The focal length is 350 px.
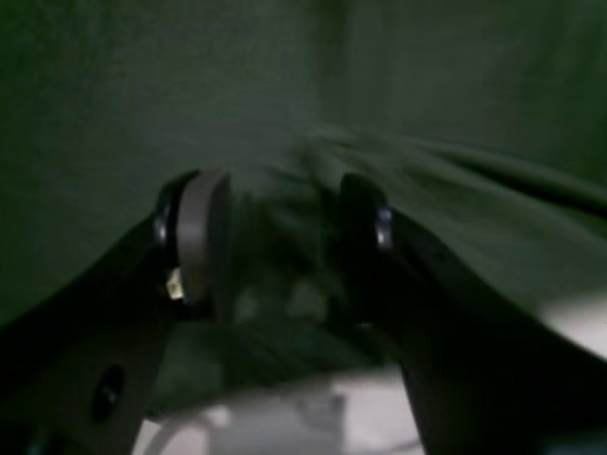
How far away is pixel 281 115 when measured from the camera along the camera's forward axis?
0.175 meters

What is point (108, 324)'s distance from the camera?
61 mm

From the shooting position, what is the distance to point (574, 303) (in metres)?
0.179

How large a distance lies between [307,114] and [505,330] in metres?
0.140

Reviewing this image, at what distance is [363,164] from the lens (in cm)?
16.9

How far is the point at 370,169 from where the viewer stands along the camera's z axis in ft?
0.553

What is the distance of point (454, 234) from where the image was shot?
17.0 centimetres

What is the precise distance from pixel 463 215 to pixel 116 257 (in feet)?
0.497

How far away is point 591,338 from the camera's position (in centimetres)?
18.5

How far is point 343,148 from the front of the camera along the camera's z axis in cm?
17.0

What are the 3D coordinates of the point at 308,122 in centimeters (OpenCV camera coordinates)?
(0.2, -5.2, 17.3)

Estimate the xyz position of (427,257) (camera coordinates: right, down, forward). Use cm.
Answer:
(2.6, 0.6, 7.6)

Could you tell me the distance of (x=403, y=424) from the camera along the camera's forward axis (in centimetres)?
20.1

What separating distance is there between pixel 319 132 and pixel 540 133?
101 mm

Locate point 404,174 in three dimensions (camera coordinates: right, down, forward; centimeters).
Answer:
(4.8, -2.5, 16.9)
